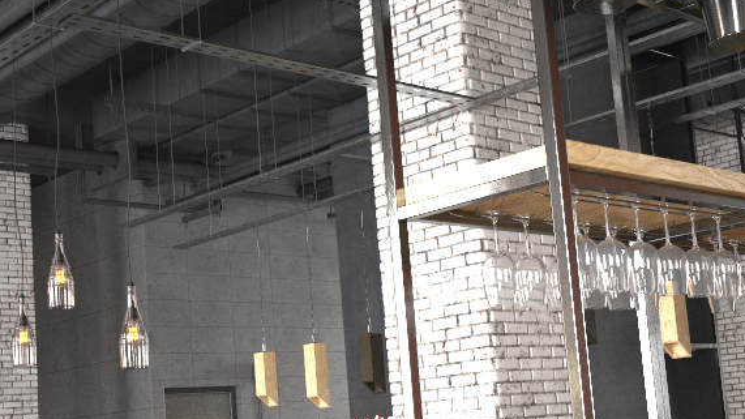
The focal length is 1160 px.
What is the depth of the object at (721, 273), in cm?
411.5
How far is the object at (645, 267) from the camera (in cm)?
379.7
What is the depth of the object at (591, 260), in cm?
359.5
